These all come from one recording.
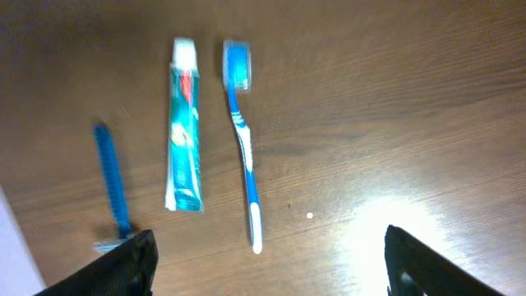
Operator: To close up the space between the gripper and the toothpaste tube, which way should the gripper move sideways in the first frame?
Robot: left
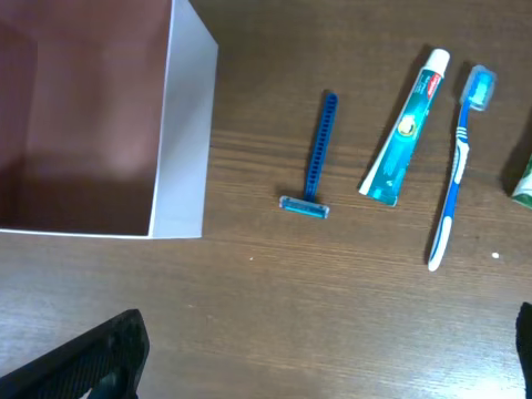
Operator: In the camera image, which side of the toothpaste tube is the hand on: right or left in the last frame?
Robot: left
